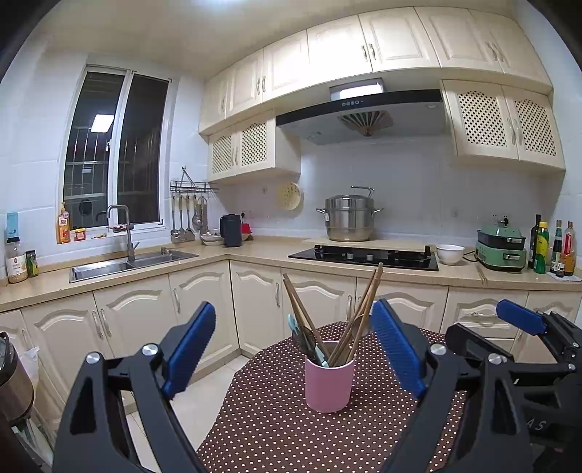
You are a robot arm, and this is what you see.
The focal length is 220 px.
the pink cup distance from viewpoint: 284 mm
